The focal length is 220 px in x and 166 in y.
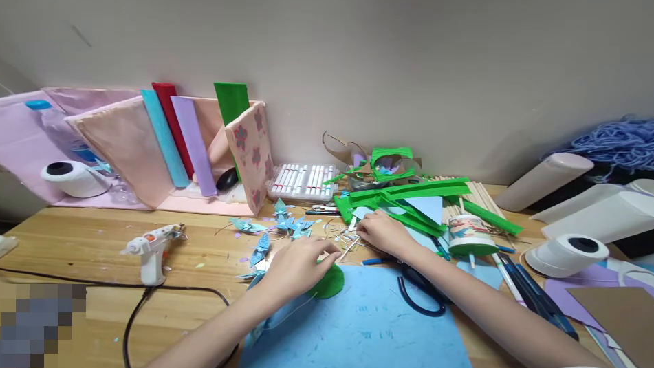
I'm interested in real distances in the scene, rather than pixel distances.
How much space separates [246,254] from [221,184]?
0.22m

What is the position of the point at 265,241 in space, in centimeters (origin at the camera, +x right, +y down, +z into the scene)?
(-11.4, 14.1, 38.5)

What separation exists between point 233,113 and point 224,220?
10.75 inches

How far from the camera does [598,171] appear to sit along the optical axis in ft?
1.28

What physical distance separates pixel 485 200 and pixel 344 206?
0.34 meters

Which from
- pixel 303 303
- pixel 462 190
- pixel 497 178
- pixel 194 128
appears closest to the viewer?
pixel 303 303

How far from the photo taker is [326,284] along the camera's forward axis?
1.108 feet

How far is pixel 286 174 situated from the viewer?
525mm

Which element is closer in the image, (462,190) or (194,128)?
(194,128)

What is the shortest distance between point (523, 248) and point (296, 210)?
464mm

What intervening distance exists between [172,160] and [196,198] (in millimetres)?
118

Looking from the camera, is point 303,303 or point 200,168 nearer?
point 303,303

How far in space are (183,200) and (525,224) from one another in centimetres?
78.9

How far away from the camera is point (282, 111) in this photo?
460mm

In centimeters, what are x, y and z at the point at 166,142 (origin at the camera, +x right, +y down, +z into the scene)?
(-32.9, -10.9, 44.5)

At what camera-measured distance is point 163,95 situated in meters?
0.40

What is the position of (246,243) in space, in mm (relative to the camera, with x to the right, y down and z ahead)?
(-158, 153, 404)

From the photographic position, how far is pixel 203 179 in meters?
0.45

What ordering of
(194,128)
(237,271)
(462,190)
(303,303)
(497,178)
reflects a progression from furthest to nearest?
(497,178)
(462,190)
(194,128)
(237,271)
(303,303)

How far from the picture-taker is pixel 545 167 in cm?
42.1

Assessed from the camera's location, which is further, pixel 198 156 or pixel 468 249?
pixel 198 156

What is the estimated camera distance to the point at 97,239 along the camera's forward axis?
0.41 meters

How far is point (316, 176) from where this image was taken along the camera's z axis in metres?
0.52
